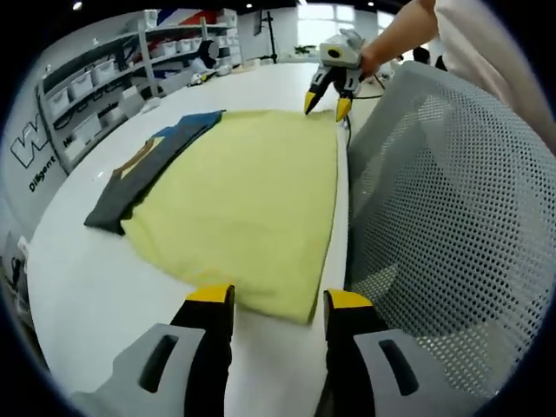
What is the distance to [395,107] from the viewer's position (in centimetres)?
16.2

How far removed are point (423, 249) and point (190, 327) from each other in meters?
0.137

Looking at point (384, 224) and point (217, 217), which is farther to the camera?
point (217, 217)

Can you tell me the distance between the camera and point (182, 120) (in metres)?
0.391

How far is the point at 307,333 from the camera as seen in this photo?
0.351 feet

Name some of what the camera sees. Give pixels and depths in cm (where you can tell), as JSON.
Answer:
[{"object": "white tabletop", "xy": [95, 287]}, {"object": "yellow garment", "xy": [252, 200], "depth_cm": 19.2}]

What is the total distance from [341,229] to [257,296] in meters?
0.096

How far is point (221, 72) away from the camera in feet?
3.574

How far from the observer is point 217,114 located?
0.363m

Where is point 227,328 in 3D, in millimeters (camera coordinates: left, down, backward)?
(27, 61, -75)

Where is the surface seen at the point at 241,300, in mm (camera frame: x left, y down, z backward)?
(30, 71, -126)

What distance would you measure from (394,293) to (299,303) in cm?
6.9

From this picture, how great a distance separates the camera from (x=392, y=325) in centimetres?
8.6

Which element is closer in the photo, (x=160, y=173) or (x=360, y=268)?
(x=360, y=268)

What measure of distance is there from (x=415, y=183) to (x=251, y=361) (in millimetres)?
179

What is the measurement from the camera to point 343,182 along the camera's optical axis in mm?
208

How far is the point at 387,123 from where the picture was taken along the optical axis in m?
0.177

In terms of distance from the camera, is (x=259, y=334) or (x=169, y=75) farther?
(x=169, y=75)
